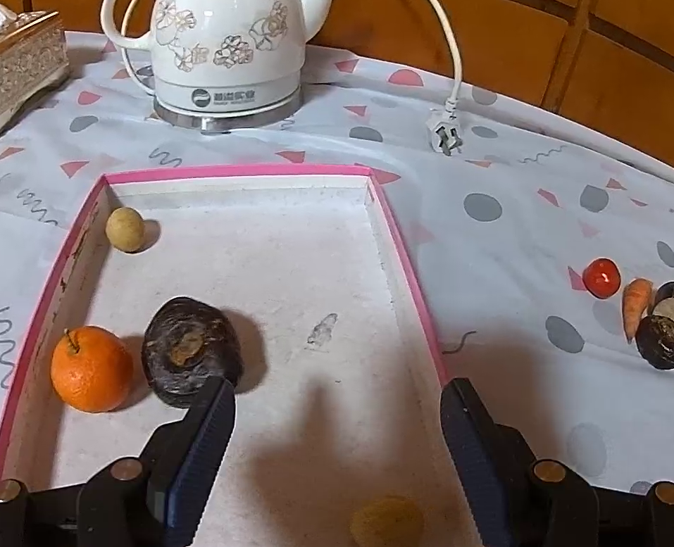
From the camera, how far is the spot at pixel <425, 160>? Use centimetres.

About 33.8 cm

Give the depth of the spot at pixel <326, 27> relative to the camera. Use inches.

About 17.0 in

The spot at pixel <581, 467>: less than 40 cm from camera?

Yes

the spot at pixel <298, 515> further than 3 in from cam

Yes

